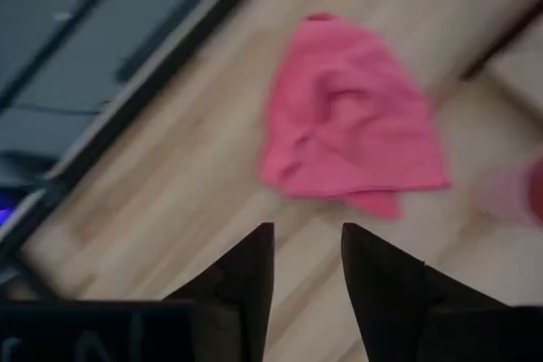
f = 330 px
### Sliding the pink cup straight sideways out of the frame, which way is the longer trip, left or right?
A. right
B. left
B.

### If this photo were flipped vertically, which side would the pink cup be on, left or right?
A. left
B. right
B.

